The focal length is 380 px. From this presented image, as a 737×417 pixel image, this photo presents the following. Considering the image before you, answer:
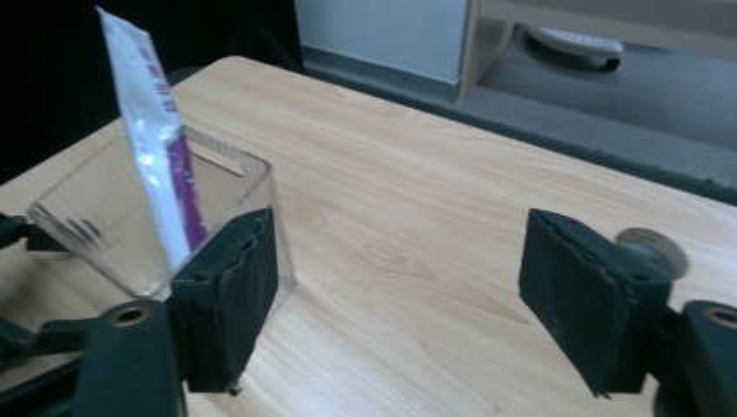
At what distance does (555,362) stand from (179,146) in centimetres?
26.9

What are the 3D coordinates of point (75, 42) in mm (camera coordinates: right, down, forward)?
(-962, -546, 1235)

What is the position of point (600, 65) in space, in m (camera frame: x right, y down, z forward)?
(0.984, -0.605, 1.585)

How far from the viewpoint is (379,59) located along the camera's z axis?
153.7 centimetres

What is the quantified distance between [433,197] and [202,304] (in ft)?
0.954

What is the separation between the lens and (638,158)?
1.195 metres

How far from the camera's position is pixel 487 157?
0.371 metres

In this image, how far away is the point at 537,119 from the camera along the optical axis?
1358mm

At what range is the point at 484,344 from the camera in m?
0.250

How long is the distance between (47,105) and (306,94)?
1.275 m

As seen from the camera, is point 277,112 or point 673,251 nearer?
point 673,251

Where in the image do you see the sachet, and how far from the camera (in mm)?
[152,138], 222 mm

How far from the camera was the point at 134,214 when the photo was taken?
257 millimetres

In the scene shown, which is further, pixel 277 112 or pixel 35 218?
pixel 277 112

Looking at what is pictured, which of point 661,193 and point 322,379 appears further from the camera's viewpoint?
point 661,193

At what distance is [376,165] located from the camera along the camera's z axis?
1.217 ft

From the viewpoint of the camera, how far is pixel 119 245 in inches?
10.02

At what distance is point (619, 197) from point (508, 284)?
0.144m
